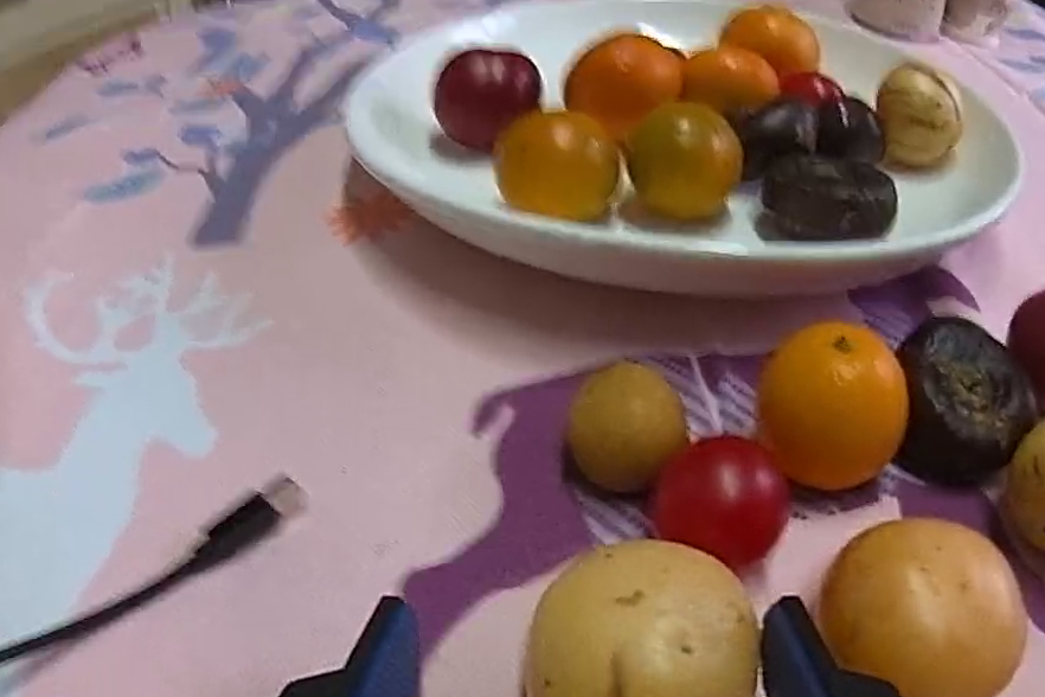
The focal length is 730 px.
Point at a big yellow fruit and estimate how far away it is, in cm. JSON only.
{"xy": [922, 607], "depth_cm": 11.7}
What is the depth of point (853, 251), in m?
0.166
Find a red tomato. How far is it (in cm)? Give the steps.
Pixel: (717, 500)
Opposite edges: (662, 470), (785, 522)
Apparent size = sqrt((785 - 662)**2 + (522 - 470)**2) = 134 px
True size ~ 2.7 cm
Depth = focal length * true size / apparent size = 730 * 2.7 / 134 = 14.7 cm
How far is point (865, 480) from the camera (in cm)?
15.8
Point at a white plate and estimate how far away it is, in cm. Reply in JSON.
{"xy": [652, 264], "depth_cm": 17.4}
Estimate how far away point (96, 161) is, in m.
0.294
